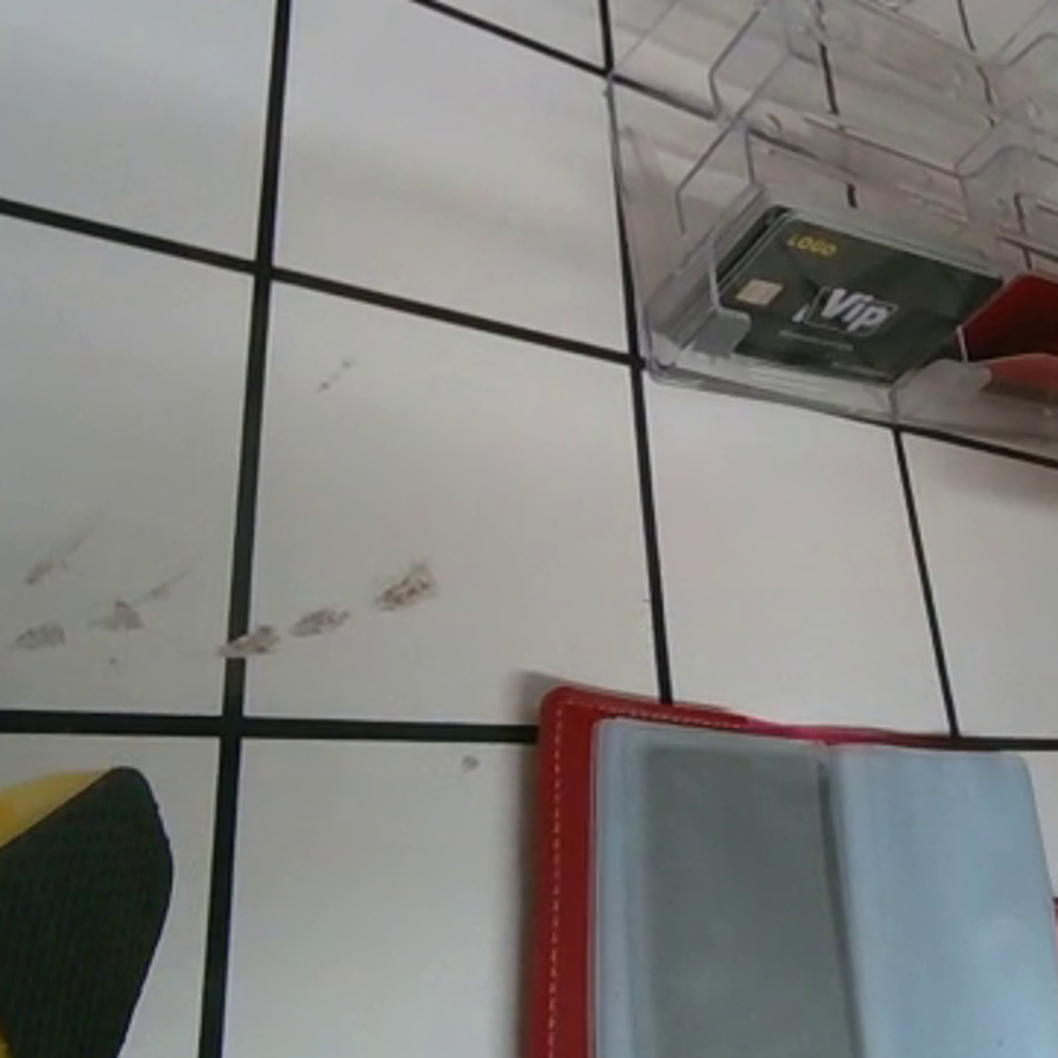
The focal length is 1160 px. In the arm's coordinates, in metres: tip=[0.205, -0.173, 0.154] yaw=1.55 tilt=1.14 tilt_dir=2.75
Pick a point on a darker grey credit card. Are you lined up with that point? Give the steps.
Darker grey credit card: at (726, 869)
Where the gripper would land if lowered straight down: (182, 972)
Offset right in the picture ≈ 0.106 m
Offset up in the picture ≈ 0.026 m
Picture right, in the arm's axes = (cos(yaw), sin(yaw)) = (cos(1.55), sin(1.55)) = (0.021, 1.000)
Picture up, in the arm's axes = (-sin(yaw), cos(yaw)) = (-1.000, 0.021)
Move = offset right * picture right + offset up * picture up = 0.106 * (0.021, 1.000) + 0.026 * (-1.000, 0.021) = (-0.024, 0.107) m
New position = tip + move = (0.205, -0.173) + (-0.024, 0.107) = (0.181, -0.066) m
Length of the move = sqrt((-0.024)^2 + 0.107^2) = 0.110 m
Lined up (within 0.02 m)? 0.110 >= 0.02, so no
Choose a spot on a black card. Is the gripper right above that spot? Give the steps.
Black card: at (843, 311)
Where the gripper would land if lowered straight down: (182, 972)
Offset right in the picture ≈ 0.129 m
Offset up in the picture ≈ 0.172 m
Picture right, in the arm's axes = (cos(yaw), sin(yaw)) = (cos(1.55), sin(1.55)) = (0.021, 1.000)
Picture up, in the arm's axes = (-sin(yaw), cos(yaw)) = (-1.000, 0.021)
Move = offset right * picture right + offset up * picture up = 0.129 * (0.021, 1.000) + 0.172 * (-1.000, 0.021) = (-0.169, 0.133) m
New position = tip + move = (0.205, -0.173) + (-0.169, 0.133) = (0.036, -0.040) m
Length of the move = sqrt((-0.169)^2 + 0.133^2) = 0.215 m
Lined up (within 0.02 m)? 0.215 >= 0.02, so no
